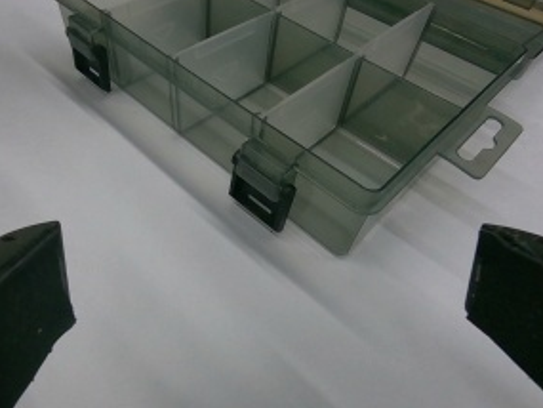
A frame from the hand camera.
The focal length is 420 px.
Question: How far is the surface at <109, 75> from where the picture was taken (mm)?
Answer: about 202mm

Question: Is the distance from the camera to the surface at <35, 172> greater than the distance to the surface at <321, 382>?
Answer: yes

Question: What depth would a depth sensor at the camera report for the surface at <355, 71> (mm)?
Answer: about 184mm

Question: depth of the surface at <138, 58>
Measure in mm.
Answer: about 178mm

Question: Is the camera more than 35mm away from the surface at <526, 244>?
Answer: yes

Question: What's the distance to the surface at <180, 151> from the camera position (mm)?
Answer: about 192mm

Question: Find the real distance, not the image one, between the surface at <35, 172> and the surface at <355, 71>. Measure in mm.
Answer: about 147mm

